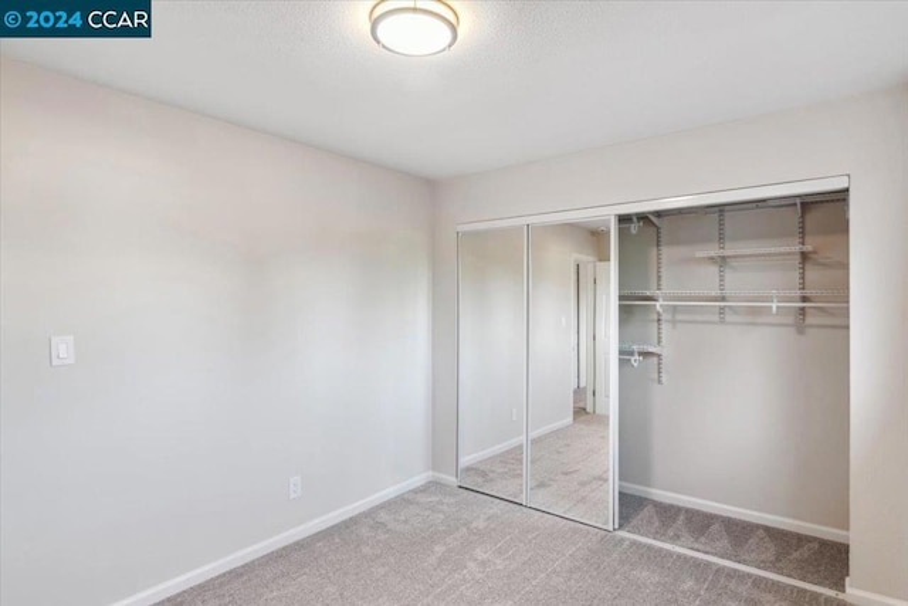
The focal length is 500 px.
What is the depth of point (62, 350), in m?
2.15
